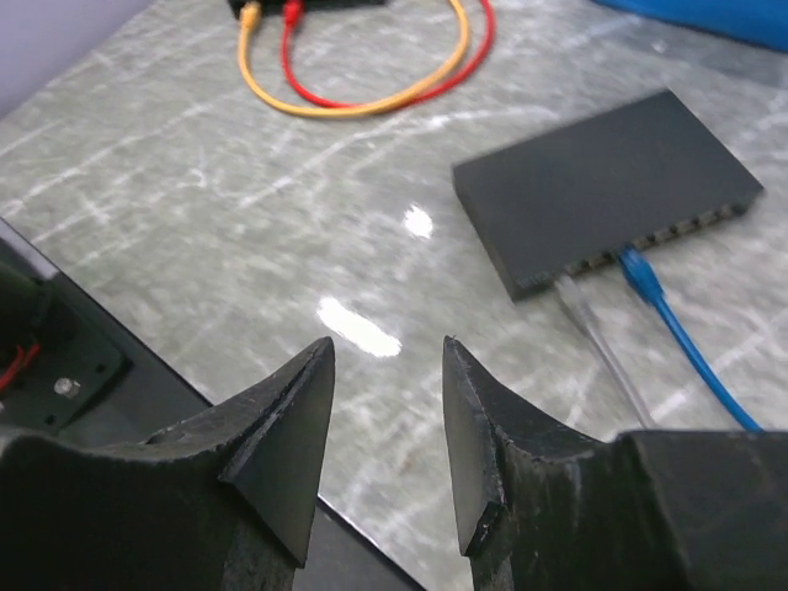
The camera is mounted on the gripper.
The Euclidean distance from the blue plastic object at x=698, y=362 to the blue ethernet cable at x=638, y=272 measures 0.058 metres.
